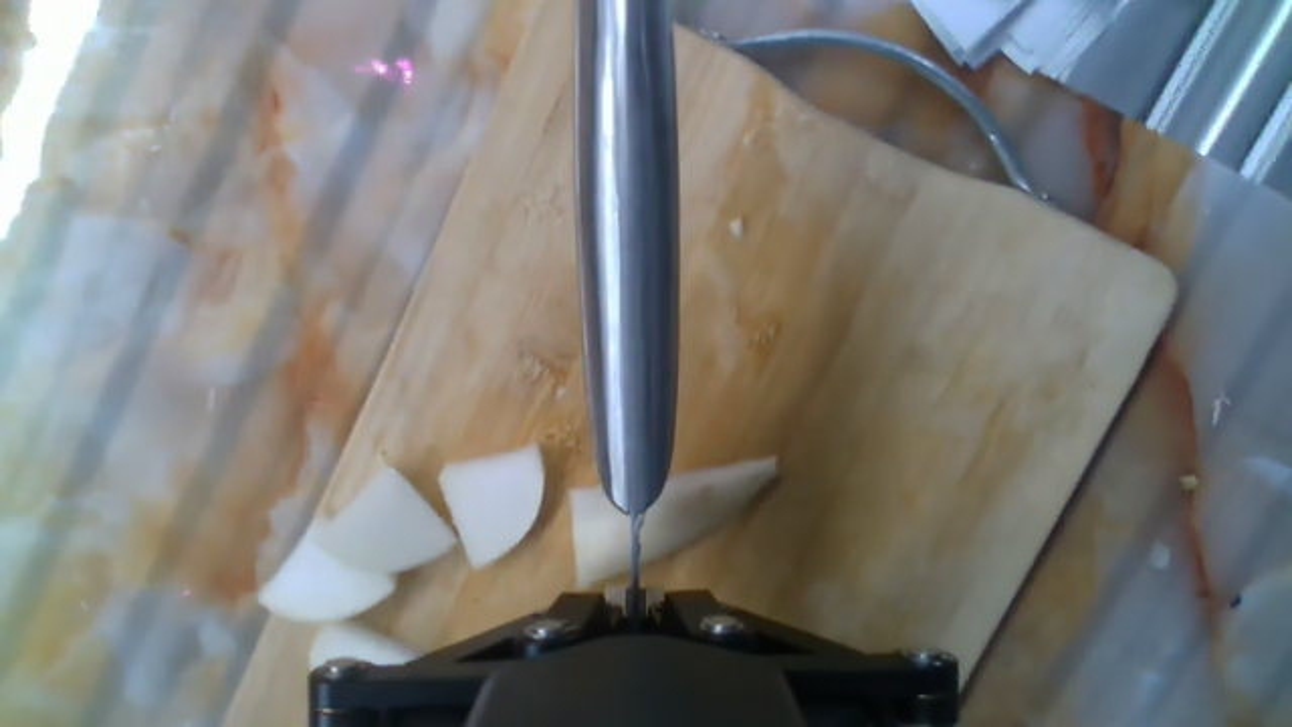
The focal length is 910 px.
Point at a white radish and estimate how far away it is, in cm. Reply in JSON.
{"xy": [491, 485], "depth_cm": 30.7}
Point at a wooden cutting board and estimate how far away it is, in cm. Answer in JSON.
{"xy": [921, 322], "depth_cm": 31.1}
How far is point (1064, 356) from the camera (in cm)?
31.5
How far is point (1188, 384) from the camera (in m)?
0.333
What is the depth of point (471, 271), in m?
0.304
